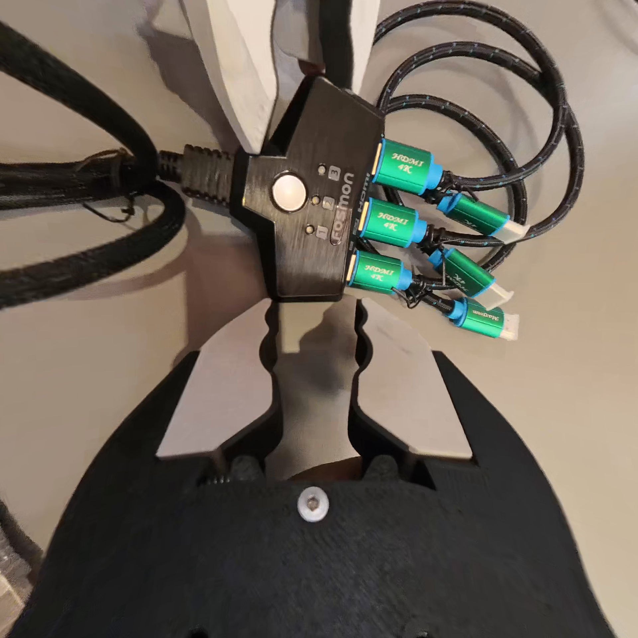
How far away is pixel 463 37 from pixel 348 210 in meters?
0.177

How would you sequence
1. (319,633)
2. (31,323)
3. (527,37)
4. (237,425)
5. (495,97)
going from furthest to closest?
(495,97) > (527,37) > (31,323) > (237,425) > (319,633)

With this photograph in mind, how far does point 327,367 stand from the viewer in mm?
151

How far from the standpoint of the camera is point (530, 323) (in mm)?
177

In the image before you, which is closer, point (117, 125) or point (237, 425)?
point (237, 425)

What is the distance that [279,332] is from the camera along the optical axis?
148mm

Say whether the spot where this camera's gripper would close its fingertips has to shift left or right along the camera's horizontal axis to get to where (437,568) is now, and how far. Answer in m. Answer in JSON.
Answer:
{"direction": "right", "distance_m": 0.020}

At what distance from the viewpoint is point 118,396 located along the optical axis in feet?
0.429

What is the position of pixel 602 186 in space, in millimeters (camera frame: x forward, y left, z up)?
(197, -209, 98)

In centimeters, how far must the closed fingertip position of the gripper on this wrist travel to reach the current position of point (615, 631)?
28.4

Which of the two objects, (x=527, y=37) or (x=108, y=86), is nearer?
(x=108, y=86)

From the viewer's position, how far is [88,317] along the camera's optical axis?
13.1cm

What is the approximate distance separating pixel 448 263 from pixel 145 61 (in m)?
0.195

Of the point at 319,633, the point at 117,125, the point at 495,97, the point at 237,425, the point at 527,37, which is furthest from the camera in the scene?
the point at 495,97

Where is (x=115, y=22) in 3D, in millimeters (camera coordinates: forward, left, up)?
(143, 109, 158)

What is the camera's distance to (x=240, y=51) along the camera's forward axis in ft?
0.273

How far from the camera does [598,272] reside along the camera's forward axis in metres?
0.191

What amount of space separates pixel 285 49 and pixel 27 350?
19.6cm

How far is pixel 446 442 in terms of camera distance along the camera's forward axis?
6.4 cm

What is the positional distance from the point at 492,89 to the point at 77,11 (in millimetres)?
250

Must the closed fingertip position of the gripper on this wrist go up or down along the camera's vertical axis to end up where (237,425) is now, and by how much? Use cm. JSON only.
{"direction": "down", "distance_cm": 3.6}

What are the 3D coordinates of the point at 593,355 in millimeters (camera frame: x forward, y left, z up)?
(185, -190, -25)

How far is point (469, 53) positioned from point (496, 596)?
249mm

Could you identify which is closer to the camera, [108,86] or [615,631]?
[108,86]

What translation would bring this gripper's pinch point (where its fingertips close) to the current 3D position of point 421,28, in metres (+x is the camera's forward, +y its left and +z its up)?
(0.033, -0.069, 0.184)

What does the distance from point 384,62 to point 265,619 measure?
0.822 feet

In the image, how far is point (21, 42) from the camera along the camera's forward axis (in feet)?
0.205
